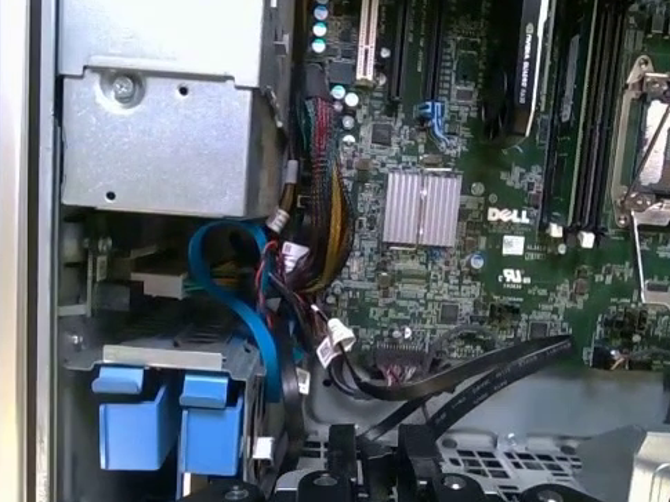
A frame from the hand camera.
distance from camera to the grey metal power supply box located at (x=167, y=77) in meters? 0.181 m
i need the depth for the surface at (x=623, y=37)
Answer in meters. 0.318 m
Could you tell me how far apart the green motherboard located at (x=470, y=257) and the grey metal power supply box located at (x=167, y=77) really are in meters? 0.212 m
If I'm looking through this camera, how far away is the perforated grey metal plate located at (x=498, y=464) in meters? 0.333 m
Between the surface at (x=292, y=94) and the green motherboard located at (x=470, y=257), which is further from where the shot was taken? The green motherboard located at (x=470, y=257)
